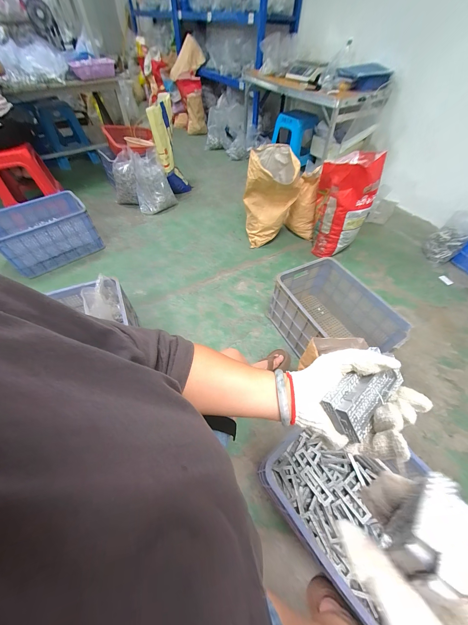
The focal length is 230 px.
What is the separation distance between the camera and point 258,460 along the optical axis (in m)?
0.88

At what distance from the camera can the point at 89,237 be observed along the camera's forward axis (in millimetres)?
1506

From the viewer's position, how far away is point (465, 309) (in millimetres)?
1299

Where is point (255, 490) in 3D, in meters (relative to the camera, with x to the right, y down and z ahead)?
(0.076, 0.637, 0.819)

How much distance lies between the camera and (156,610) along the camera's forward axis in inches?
4.67

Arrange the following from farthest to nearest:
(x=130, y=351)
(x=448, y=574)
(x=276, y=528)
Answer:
(x=276, y=528), (x=130, y=351), (x=448, y=574)

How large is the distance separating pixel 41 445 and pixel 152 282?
1410 millimetres

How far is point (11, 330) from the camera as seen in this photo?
132 mm

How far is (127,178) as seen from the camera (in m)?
1.79

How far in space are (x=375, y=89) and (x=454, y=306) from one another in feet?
5.35

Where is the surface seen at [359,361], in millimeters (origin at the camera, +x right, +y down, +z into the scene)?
(142, 56, 259)

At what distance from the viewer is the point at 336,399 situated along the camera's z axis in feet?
0.82

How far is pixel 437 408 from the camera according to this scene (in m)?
0.98

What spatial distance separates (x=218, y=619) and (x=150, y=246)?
1.79 meters

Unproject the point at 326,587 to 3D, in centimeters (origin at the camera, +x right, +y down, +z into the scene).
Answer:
(26.7, 79.5, 66.1)

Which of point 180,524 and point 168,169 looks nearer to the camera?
point 180,524

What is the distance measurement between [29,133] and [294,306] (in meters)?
2.15

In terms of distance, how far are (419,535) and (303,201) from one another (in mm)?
1651

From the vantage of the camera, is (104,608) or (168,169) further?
(168,169)

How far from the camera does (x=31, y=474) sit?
0.11 metres

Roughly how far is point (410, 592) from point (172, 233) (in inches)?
71.96

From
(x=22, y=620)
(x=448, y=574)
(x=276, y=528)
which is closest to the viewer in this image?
(x=22, y=620)
